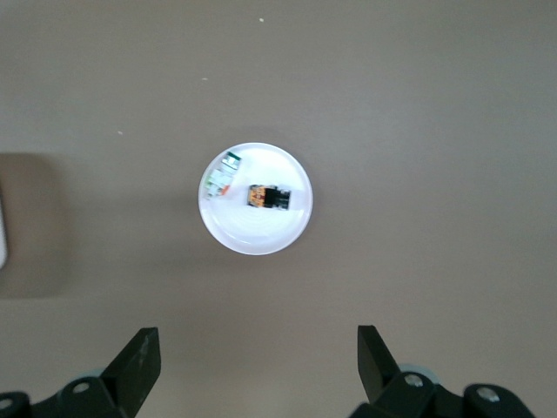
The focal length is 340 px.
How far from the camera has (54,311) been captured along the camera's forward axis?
0.604 m

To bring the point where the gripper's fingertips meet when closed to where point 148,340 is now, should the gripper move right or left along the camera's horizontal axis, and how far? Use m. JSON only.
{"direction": "left", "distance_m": 0.043}

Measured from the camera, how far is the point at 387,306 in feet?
1.914

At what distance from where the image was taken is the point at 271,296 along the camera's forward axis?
1.929ft

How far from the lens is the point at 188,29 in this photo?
0.532 metres

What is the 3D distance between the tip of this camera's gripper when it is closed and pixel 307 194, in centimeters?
40.0

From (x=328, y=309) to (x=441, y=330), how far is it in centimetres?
20.2

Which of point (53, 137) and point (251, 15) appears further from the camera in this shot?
point (53, 137)

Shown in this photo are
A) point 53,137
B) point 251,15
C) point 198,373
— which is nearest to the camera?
point 251,15

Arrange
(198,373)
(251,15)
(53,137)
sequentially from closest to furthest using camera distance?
1. (251,15)
2. (53,137)
3. (198,373)

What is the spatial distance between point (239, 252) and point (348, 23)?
40.9cm

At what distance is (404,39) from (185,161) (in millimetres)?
400

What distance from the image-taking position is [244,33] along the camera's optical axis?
20.89 inches

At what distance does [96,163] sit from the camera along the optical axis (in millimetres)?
566

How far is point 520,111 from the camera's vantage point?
1.748ft

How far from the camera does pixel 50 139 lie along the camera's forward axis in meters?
0.563

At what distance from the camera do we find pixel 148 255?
585 mm

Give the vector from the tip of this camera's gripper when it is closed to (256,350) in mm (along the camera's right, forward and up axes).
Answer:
(-33, 439, -192)

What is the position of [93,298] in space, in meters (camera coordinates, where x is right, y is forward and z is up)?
(-0.335, 0.599, -0.157)

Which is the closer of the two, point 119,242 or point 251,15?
point 251,15

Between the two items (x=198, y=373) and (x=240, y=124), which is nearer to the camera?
(x=240, y=124)

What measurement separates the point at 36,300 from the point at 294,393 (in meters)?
0.498

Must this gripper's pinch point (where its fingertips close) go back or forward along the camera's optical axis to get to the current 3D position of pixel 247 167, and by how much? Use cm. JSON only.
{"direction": "forward", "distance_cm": 39.2}

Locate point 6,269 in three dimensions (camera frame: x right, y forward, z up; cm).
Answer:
(-49.0, 59.7, -10.6)

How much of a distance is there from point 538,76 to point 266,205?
474 millimetres

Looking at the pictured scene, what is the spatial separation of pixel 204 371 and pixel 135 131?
17.36 inches

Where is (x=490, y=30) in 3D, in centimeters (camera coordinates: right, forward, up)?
(32.6, 51.8, 27.9)
